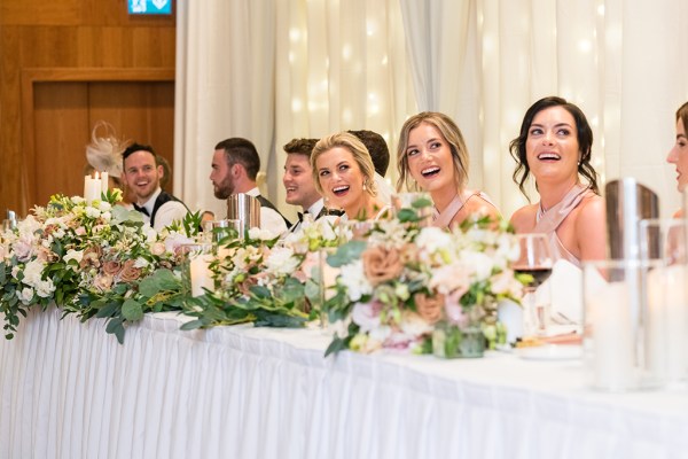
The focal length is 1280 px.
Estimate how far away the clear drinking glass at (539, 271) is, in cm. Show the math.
Edges: (537, 233), (526, 338)
Physical span ≈ 22.1 cm
Span in the image = √((537 - 526)² + (338 - 233)²) = 106 px
Depth = focal length · physical span / span in the image = 1280 · 22.1 / 106 = 266.9 cm
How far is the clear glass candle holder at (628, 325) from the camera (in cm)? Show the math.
Edges: (624, 260), (624, 391)
Physical span ≈ 21.6 cm
Span in the image = 391 - 260 = 131 px
Depth = focal length · physical span / span in the image = 1280 · 21.6 / 131 = 211.1 cm
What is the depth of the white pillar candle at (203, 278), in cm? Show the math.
Edges: (199, 254), (202, 294)
Physical span ≈ 11.7 cm
Span in the image = √((202 - 199)² + (294 - 254)²) = 40 px
Depth = focal length · physical span / span in the image = 1280 · 11.7 / 40 = 374.4 cm
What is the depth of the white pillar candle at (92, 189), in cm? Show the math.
Edges: (89, 175), (89, 202)
Physical span ≈ 10.7 cm
Span in the image = 202 - 175 = 27 px
Depth = focal length · physical span / span in the image = 1280 · 10.7 / 27 = 507.3 cm
